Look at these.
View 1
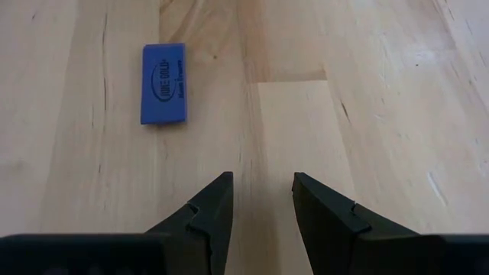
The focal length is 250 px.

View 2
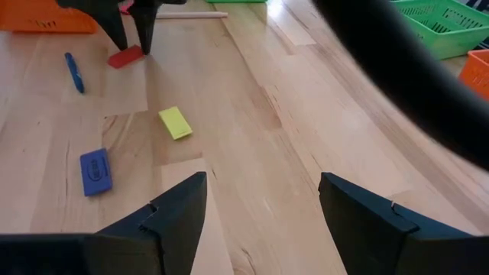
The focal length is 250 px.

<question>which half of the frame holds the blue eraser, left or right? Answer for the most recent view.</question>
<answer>left</answer>
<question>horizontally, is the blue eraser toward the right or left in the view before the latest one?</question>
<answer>left</answer>
